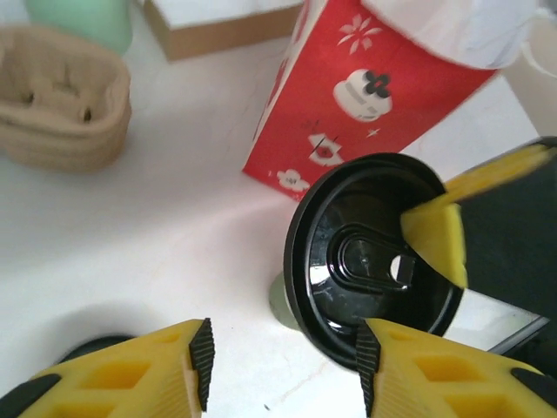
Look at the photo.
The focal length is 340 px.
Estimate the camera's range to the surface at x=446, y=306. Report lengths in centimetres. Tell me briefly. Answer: From where the picture was taken, the surface at x=446, y=306 is about 15.2cm away.
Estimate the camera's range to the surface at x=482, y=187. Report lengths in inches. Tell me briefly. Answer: The distance from the camera to the surface at x=482, y=187 is 5.0in.
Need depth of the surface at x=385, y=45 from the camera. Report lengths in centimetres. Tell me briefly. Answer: From where the picture was taken, the surface at x=385, y=45 is about 20.5cm away.
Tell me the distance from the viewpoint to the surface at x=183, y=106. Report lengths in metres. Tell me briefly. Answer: The surface at x=183, y=106 appears at a camera distance of 0.418m.
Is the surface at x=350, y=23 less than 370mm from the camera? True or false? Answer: true
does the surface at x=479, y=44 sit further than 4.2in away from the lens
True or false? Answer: true
